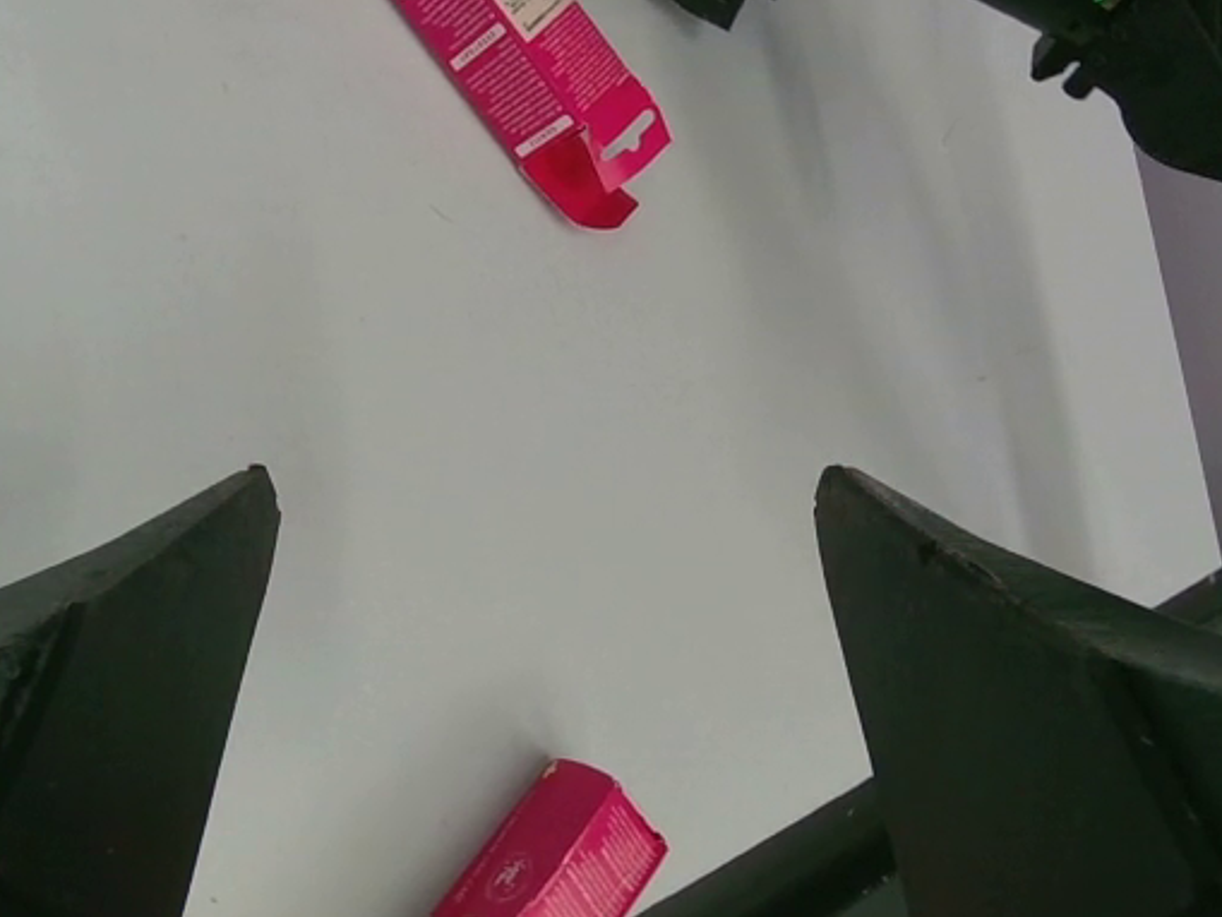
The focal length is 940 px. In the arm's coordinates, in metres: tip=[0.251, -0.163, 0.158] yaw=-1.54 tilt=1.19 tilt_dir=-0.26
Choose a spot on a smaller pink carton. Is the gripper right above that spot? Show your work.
Smaller pink carton: at (558, 879)
Spot straight below the gripper: (245, 537)
Offset right in the picture ≈ 0.088 m
Offset up in the picture ≈ -0.100 m
Picture right, in the arm's axes = (cos(yaw), sin(yaw)) = (cos(-1.54), sin(-1.54)) = (0.031, -1.000)
Picture up, in the arm's axes = (-sin(yaw), cos(yaw)) = (1.000, 0.031)
Move = offset right × picture right + offset up × picture up = 0.088 × (0.031, -1.000) + (-0.100) × (1.000, 0.031) = (-0.097, -0.091) m
Target = tip + move = (0.251, -0.163) + (-0.097, -0.091) = (0.154, -0.254) m
Distance to move = √((-0.097)² + (-0.091)²) = 0.133 m
Lined up (within 0.02 m)? 0.133 ≥ 0.02, so no
